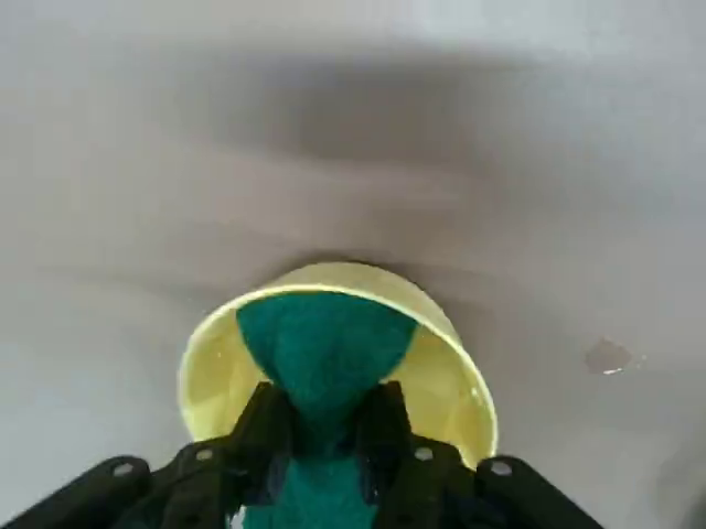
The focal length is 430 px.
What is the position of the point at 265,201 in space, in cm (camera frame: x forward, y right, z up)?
(17.5, -3.7, 2.8)

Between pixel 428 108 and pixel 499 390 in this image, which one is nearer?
pixel 428 108

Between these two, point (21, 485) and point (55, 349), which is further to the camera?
point (21, 485)

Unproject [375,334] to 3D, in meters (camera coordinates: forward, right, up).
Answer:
(0.133, 0.006, -0.020)

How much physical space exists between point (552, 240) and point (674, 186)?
0.043 meters

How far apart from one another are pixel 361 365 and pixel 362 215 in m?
0.065

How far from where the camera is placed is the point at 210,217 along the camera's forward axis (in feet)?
0.599

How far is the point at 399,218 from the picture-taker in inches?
6.66

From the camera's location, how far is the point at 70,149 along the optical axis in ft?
0.589

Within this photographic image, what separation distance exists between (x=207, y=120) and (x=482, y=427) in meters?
0.157

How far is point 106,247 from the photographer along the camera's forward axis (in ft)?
0.648

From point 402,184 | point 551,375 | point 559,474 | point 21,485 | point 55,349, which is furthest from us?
point 21,485

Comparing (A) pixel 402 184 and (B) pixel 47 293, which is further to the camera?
(B) pixel 47 293

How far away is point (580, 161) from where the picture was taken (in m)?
0.150

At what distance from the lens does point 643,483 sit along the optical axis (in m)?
0.202

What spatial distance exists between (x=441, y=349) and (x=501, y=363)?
0.110 feet

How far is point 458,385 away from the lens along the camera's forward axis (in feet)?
0.568

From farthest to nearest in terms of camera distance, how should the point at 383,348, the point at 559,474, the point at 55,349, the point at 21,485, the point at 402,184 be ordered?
the point at 21,485, the point at 55,349, the point at 559,474, the point at 402,184, the point at 383,348

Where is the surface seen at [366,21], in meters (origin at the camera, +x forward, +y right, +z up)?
(0.142, 0.003, 0.083)

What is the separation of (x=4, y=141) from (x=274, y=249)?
12.5 cm

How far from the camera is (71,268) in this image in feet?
0.676

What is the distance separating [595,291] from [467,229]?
0.057m

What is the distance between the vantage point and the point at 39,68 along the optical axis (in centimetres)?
16.7
